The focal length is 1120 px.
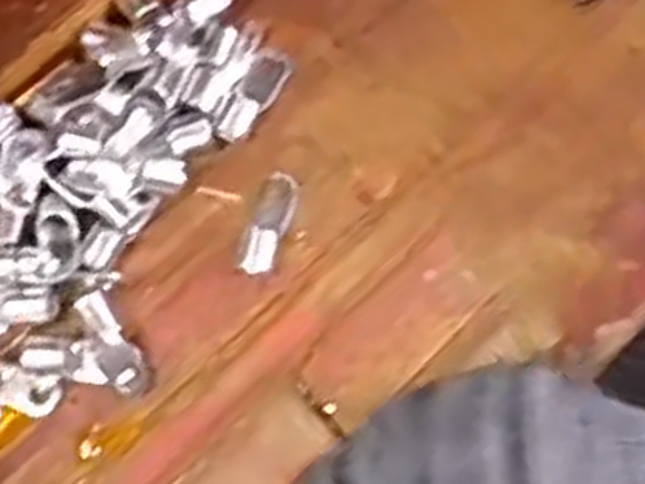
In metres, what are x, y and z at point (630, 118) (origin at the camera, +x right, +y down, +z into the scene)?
(0.091, -0.037, 0.327)

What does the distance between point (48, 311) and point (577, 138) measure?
0.162 m

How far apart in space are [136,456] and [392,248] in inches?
3.71

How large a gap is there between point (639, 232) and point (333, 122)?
0.096 meters

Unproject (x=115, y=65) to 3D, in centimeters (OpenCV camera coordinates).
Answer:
(-6.1, -5.2, 33.8)

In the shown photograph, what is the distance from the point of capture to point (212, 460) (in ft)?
1.047

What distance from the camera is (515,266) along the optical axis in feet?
1.054

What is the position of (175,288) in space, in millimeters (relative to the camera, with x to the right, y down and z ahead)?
(-43, 14, 331)

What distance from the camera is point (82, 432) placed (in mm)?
328

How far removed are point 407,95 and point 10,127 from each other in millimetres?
118

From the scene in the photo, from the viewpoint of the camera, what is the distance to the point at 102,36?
34.8 centimetres

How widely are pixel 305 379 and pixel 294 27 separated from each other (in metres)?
0.109

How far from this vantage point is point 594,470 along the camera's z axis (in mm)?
236

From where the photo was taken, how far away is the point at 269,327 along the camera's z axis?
328 millimetres

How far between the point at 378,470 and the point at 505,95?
0.133m

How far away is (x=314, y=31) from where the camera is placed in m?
0.347

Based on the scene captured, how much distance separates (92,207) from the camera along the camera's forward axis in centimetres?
33.2

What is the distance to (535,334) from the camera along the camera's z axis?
0.316m
